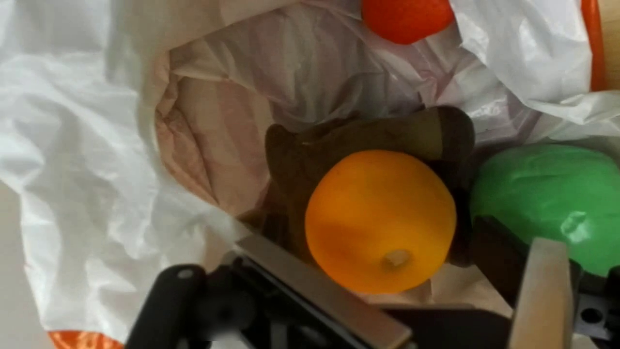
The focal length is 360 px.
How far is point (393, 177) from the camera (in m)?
0.16
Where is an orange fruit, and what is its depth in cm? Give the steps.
Location: (381, 211)
Endpoints: (305, 222), (456, 222)
Span in the image = 456 − 305 = 151 px
True span ≈ 7.0 cm
Depth = focal length × true span ÷ span in the image = 360 × 7.0 ÷ 151 = 16.7 cm
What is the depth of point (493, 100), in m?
0.20
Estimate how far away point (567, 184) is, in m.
0.16
